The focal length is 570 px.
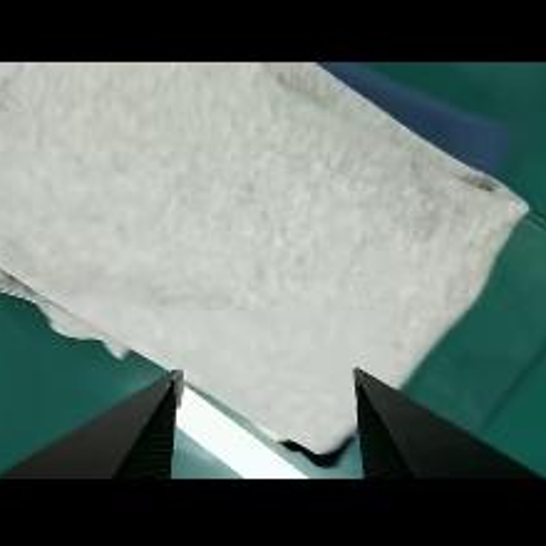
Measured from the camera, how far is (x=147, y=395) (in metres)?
0.143

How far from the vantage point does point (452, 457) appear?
109mm

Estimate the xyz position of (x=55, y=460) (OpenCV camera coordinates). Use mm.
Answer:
(-42, 37, 107)

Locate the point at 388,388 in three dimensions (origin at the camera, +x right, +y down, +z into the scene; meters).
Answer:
(0.030, 0.030, 0.149)

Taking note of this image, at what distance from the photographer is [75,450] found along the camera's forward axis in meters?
0.111

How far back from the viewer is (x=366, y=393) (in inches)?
5.78

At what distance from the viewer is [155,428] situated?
5.43 inches

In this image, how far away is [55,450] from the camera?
11.2 cm

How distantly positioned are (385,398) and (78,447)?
74mm

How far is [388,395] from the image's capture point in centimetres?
14.3

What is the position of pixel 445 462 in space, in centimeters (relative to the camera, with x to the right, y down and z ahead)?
(3.2, 3.6, 10.8)

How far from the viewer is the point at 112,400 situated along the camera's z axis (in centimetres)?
43.0

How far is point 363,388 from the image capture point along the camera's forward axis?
15.0cm
